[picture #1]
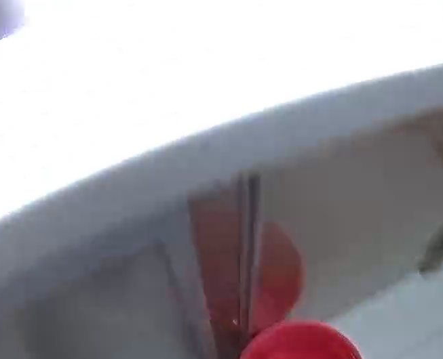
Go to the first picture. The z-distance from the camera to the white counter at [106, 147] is 14.5 cm.
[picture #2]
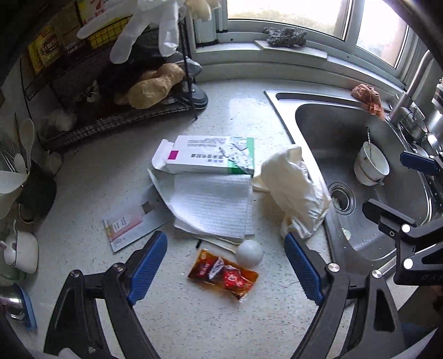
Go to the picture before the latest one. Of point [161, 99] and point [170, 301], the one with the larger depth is point [170, 301].
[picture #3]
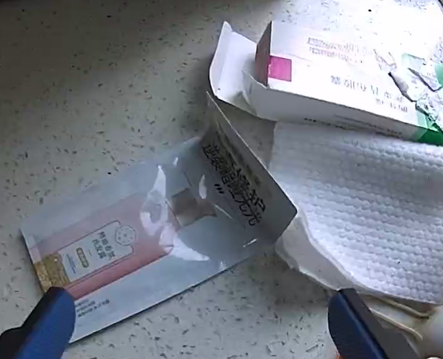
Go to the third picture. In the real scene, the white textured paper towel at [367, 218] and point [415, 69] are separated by 8.7 cm, point to point.
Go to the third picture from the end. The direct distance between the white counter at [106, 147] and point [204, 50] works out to 5.7 cm.
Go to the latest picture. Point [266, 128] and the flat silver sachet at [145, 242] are 7.7 cm apart.
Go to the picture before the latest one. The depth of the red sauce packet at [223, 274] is 15.0 cm.
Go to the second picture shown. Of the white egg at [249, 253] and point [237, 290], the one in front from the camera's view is point [237, 290].
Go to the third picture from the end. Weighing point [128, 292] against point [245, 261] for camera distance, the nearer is point [128, 292].
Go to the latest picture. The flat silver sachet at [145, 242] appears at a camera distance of 14.5 cm.
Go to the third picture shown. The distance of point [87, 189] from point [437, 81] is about 18.4 cm.
